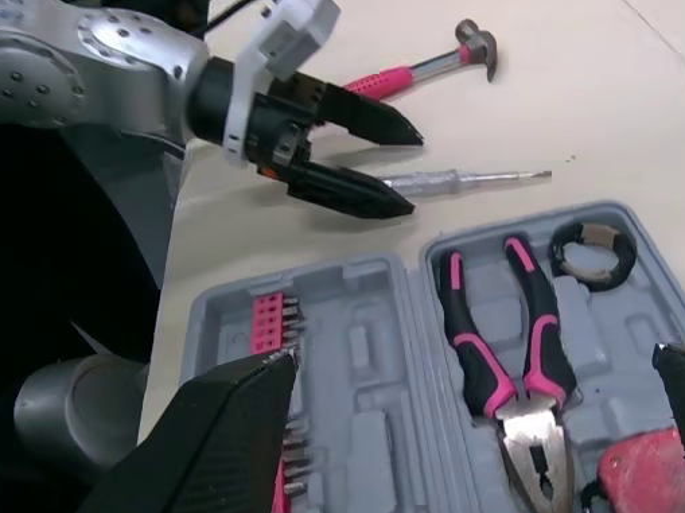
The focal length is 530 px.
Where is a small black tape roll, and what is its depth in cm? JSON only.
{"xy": [600, 236], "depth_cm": 28.6}
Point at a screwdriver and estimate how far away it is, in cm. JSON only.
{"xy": [451, 182], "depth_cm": 35.0}
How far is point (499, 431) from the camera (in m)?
0.23
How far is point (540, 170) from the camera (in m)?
0.36
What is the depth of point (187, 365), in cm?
26.2
